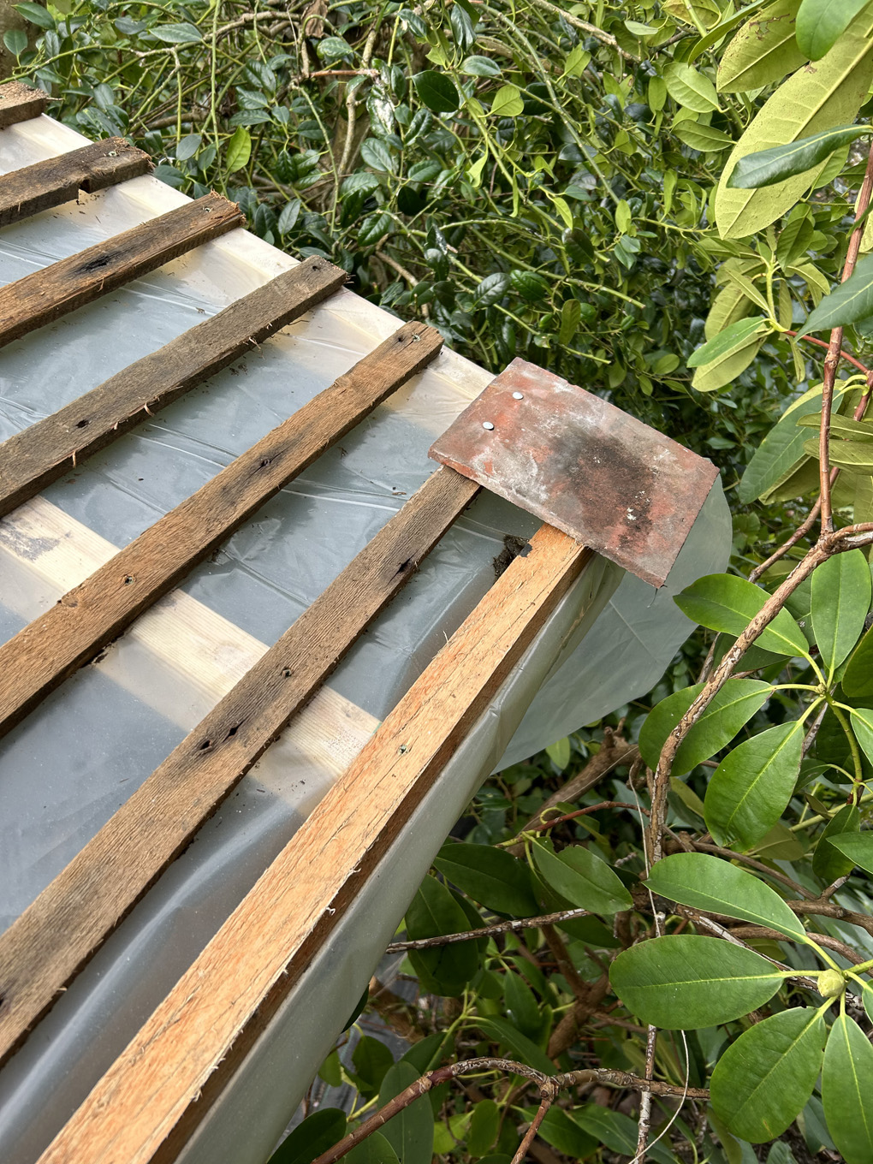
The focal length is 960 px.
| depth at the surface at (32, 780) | 0.729 meters. |
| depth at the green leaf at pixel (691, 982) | 0.731 meters. |
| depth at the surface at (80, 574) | 0.826 meters. |
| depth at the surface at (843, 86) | 0.721 meters. |
